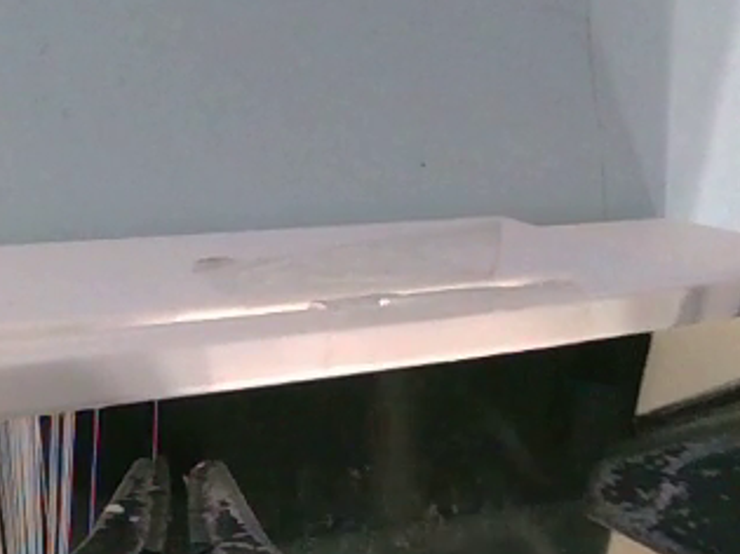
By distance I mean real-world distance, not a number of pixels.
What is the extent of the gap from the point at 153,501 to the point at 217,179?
0.075 meters

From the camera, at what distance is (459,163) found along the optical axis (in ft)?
0.695

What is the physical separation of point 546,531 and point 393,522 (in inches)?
1.50

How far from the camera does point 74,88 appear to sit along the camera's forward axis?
0.526 ft

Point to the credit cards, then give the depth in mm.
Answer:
(412, 473), 185 mm

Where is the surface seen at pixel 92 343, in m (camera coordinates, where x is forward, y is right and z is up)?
(0.111, -0.031, -0.007)

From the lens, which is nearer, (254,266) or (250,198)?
(254,266)

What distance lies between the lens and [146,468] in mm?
134

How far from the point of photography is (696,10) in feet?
0.783

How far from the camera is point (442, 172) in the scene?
8.28 inches

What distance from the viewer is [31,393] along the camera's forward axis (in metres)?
0.104

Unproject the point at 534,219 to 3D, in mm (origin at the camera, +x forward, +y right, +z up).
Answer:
(229, 34, 12)

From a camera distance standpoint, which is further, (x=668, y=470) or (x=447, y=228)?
(x=447, y=228)

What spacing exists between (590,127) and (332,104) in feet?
0.219

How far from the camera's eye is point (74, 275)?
0.477 feet

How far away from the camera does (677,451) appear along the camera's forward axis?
0.537 ft

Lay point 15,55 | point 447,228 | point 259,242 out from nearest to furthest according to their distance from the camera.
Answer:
1. point 15,55
2. point 259,242
3. point 447,228

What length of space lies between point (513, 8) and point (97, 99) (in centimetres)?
8.8
